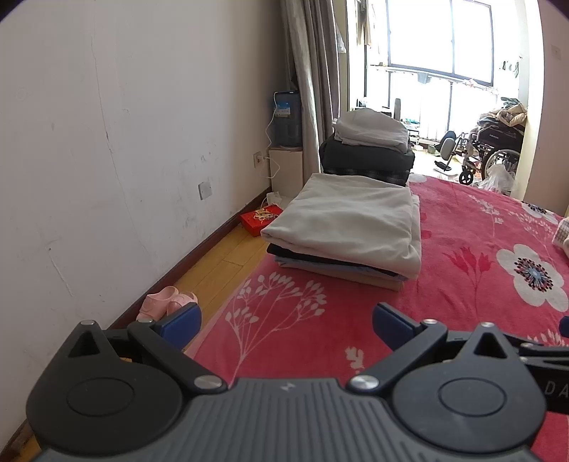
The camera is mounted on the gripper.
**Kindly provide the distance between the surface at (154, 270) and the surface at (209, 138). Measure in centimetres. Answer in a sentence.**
The 3D distance between the surface at (154, 270) and the surface at (209, 138) comes to 68.2 cm.

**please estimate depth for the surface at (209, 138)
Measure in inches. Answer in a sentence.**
The camera sees the surface at (209, 138) at a depth of 47.3 in.

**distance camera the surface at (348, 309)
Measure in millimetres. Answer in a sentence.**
The estimated depth of the surface at (348, 309) from the camera is 424 mm.

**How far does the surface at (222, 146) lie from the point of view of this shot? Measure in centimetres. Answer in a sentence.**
The range from the camera to the surface at (222, 146) is 130.3 cm.

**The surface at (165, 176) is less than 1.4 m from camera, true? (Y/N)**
Y

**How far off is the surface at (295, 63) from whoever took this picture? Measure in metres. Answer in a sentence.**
The depth of the surface at (295, 63) is 1.384 m.

